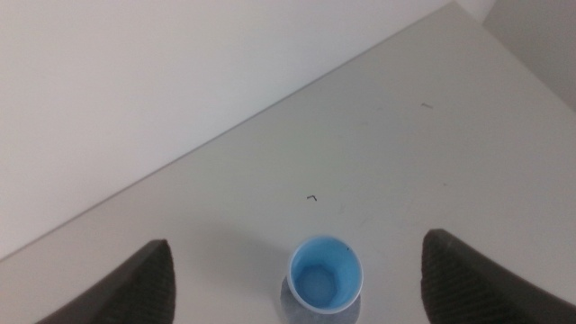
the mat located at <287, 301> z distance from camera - 0.449 m.
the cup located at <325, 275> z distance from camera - 0.459 m.
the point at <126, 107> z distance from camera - 0.397 m.
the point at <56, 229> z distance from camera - 0.479 m.
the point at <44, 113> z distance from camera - 0.347 m.
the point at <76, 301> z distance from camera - 0.084 m.
